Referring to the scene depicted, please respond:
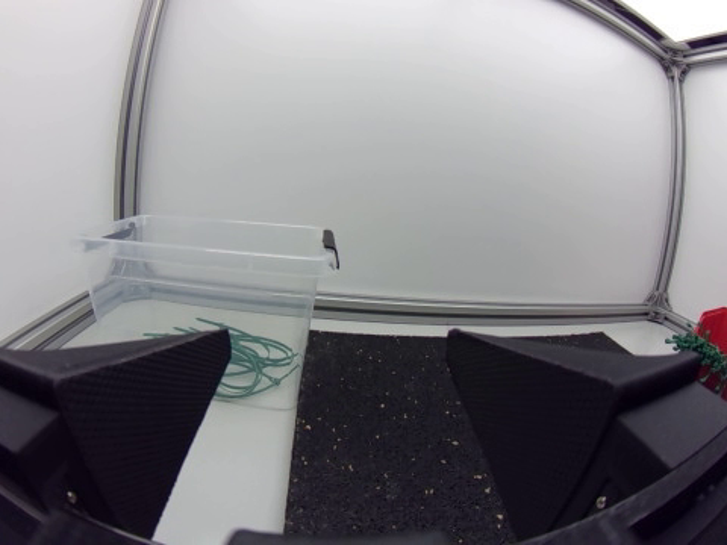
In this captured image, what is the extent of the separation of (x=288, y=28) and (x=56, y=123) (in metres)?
0.436

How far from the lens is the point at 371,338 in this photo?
1.702 ft

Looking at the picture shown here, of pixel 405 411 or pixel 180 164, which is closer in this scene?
pixel 405 411

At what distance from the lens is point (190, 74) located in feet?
1.660

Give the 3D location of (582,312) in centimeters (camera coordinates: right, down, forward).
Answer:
(51.0, 10.1, 68.0)

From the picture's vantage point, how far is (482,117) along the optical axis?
0.587 m

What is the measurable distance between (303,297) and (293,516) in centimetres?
18.4

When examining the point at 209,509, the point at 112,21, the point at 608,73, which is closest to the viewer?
the point at 209,509

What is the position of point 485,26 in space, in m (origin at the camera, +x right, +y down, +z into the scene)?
(0.261, -0.490, 0.534)

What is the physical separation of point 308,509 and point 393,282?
483 mm

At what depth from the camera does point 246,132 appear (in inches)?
21.75

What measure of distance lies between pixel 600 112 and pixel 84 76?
1036 millimetres

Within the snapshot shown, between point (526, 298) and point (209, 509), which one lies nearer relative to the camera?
point (209, 509)

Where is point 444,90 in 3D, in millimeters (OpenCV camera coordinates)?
(158, -337, 566)

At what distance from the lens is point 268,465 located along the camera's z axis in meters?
0.261

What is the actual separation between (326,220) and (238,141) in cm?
21.7

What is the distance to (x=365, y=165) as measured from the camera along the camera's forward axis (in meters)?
0.592

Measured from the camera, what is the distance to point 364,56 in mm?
535

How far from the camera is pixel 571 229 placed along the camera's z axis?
66.9 cm

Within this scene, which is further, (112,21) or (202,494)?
(112,21)

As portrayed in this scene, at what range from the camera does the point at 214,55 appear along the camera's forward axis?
50.2cm

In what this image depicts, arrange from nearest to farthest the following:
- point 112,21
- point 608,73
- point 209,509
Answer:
point 209,509, point 112,21, point 608,73

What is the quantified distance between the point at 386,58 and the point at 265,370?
55.3 cm
